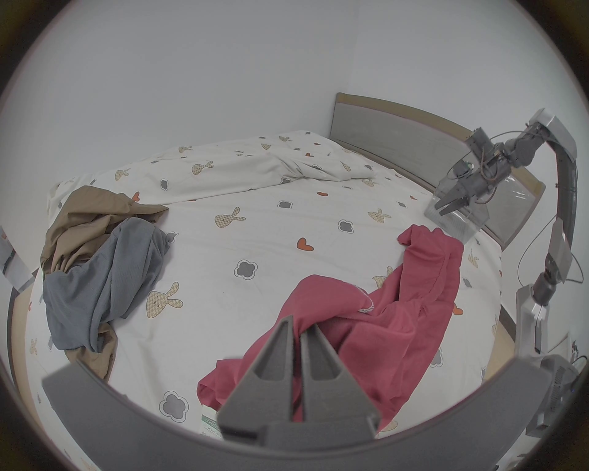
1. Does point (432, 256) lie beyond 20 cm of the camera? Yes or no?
yes
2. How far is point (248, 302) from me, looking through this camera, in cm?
25.9 cm
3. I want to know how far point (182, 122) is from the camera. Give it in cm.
60.9 cm
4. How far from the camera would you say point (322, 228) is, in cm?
41.3 cm
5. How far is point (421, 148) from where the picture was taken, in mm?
698 mm
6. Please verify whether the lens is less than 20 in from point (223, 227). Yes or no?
yes
